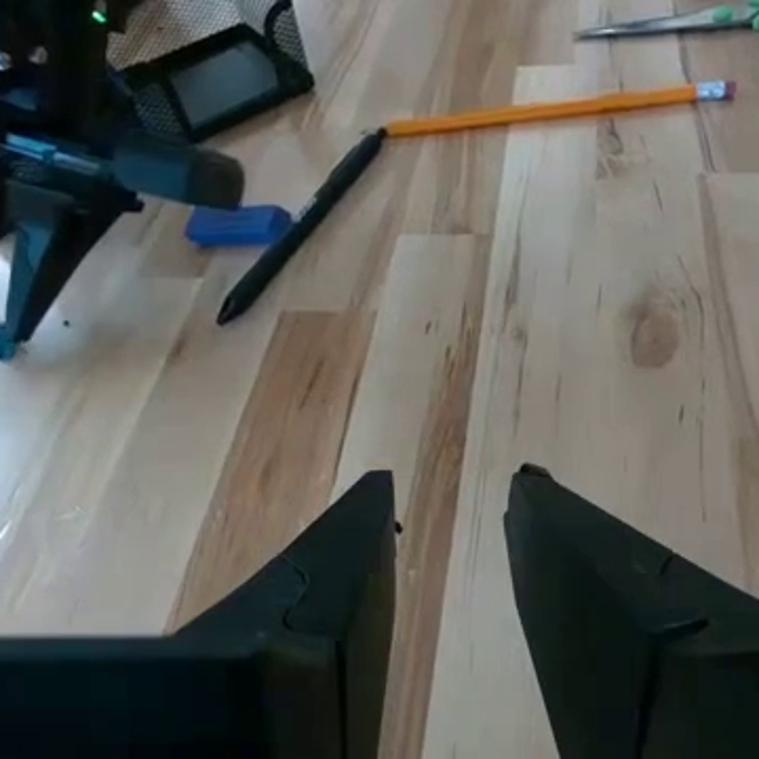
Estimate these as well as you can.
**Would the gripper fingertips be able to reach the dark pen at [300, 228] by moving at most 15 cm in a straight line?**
no

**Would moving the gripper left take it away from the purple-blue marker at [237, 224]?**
no

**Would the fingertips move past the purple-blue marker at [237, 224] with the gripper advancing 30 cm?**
yes

